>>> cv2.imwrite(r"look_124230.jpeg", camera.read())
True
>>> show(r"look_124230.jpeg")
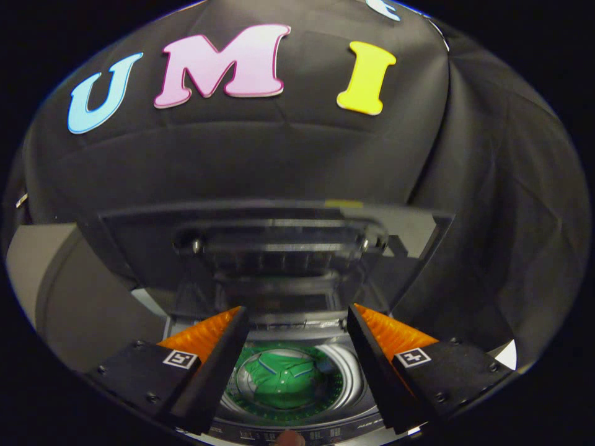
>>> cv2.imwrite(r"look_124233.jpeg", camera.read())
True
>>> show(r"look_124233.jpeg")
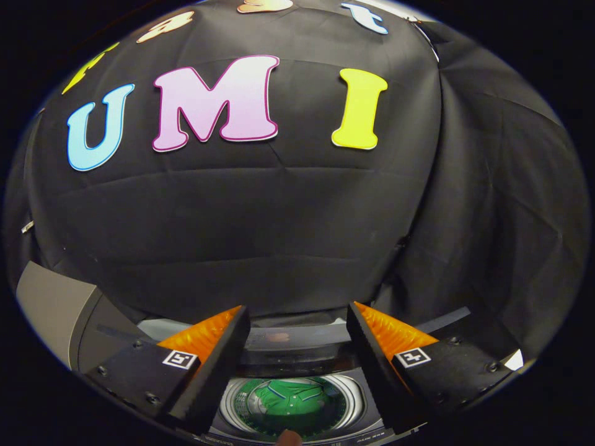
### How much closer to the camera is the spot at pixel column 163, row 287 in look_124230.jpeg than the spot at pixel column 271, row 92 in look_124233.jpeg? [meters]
0.217m.

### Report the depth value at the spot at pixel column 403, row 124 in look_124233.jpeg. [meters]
0.528m.

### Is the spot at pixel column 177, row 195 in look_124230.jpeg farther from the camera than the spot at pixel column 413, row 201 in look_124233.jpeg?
No.

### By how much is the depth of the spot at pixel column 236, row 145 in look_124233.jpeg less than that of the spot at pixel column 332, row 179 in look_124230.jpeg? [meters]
0.165m.

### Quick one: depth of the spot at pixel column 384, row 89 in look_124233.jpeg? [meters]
0.452m.

